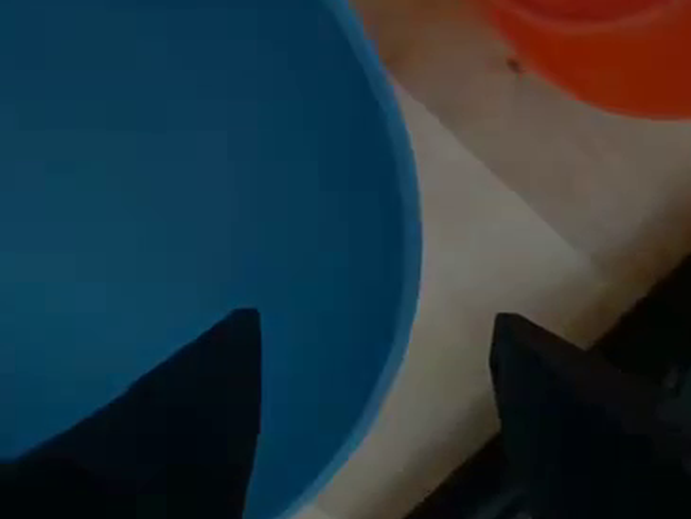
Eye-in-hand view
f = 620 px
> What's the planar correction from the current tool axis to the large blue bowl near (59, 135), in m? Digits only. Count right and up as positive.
-0.081, 0.022
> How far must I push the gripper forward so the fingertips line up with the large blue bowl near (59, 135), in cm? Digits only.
6.6
